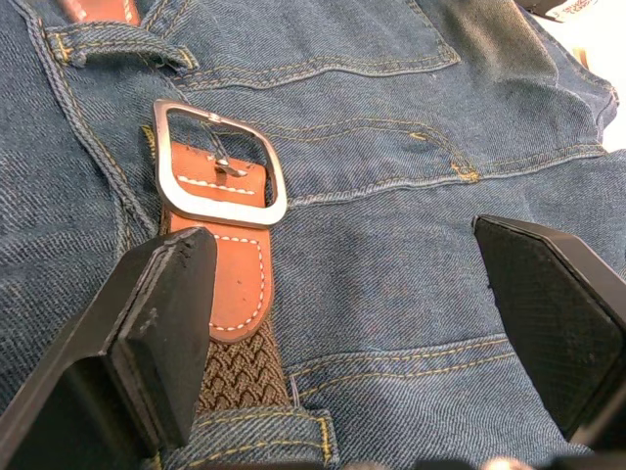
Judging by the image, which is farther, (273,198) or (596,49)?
(596,49)

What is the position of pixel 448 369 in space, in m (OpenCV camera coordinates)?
(0.046, 0.047, 0.132)

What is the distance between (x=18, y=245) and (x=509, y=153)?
0.212 meters

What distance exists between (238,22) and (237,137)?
0.229 feet

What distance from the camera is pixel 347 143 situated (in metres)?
0.164

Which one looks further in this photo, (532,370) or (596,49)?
(596,49)

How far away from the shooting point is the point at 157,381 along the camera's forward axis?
61 mm

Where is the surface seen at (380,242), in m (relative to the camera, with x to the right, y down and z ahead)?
(0.025, 0.004, 0.144)

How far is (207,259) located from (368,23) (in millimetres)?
189

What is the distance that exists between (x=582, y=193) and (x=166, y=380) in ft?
0.703

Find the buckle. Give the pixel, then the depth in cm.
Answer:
(219, 164), 12.4 cm

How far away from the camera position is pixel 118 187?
0.111 meters

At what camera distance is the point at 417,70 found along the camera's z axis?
0.218m

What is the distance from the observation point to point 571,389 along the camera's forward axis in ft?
0.220

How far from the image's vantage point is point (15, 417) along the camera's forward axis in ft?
0.163

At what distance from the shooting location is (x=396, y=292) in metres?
0.136

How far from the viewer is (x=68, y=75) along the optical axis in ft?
0.410

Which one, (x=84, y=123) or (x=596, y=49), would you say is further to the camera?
(x=596, y=49)
